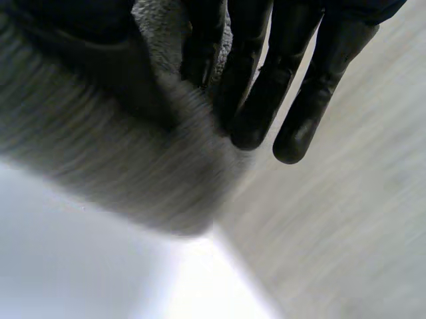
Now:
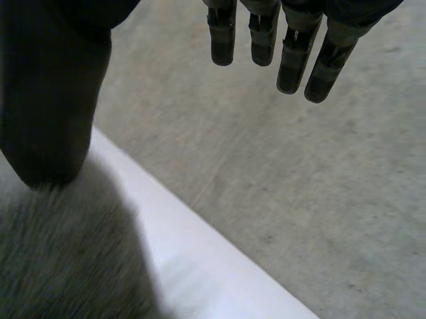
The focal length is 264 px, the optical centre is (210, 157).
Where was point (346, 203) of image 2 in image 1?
[379, 265]
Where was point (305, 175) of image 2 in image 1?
[336, 220]
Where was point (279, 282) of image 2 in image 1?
out of view
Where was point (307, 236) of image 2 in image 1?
[324, 289]
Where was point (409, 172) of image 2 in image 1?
out of view
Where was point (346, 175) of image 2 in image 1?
[386, 233]
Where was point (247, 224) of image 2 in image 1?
[261, 255]
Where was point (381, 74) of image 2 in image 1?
out of view
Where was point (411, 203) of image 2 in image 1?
out of view
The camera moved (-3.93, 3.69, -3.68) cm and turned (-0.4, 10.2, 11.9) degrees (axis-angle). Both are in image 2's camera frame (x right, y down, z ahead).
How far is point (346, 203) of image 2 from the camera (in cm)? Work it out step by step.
Match in image 1: (379, 265)
Lens distortion: small
Without the rotation = (379, 265) rotated by (0.4, -10.2, -11.9) degrees = (335, 224)
Parallax in y = 224 - 203 = 21 px
Pixels from centre = 224 - 157 = 67 px
Depth = (focal length · move down - pixels from centre · move ahead) / parallax = (264 · 3.69 - 67 · (-3.68)) / 21 = (974.16 - (-246.56)) / 21 = 1220.72 / 21 = 58.1 cm
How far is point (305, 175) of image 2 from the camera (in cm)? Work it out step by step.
Match in image 1: (336, 220)
Lens distortion: small
Without the rotation = (336, 220) rotated by (0.4, -10.2, -11.9) degrees = (292, 193)
Parallax in y = 193 - 175 = 18 px
Pixels from centre = 193 - 157 = 36 px
Depth = (focal length · move down - pixels from centre · move ahead) / parallax = (264 · 3.69 - 36 · (-3.68)) / 18 = (974.16 - (-132.48)) / 18 = 1106.64 / 18 = 61.5 cm
